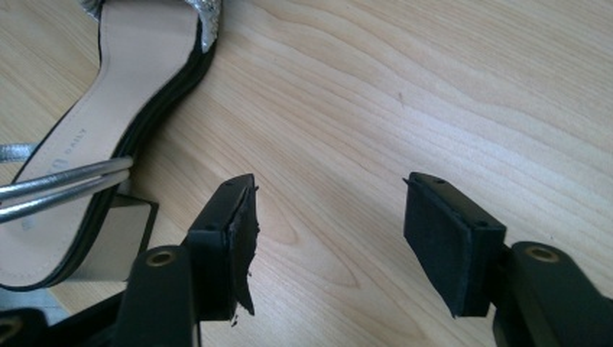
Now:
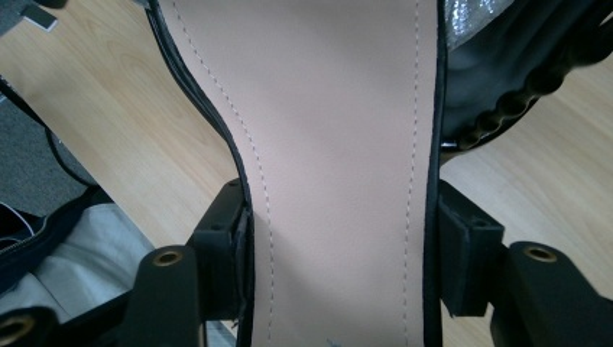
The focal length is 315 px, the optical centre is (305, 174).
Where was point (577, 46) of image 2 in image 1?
out of view
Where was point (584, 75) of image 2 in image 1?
out of view
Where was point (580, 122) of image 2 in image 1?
out of view
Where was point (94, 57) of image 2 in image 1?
out of view
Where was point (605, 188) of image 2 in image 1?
out of view
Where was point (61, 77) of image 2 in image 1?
out of view
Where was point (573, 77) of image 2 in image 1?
out of view
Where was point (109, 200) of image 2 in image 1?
out of view
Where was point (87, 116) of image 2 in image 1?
out of view
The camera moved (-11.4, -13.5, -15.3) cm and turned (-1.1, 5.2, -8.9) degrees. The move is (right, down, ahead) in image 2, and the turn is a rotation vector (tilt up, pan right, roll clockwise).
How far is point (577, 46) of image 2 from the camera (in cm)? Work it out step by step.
In image 1: out of view, so can't triangulate
Depth by eye ≈ 13.6 cm
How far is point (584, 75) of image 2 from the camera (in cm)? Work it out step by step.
In image 1: out of view, so can't triangulate
Depth by eye ≈ 37.4 cm
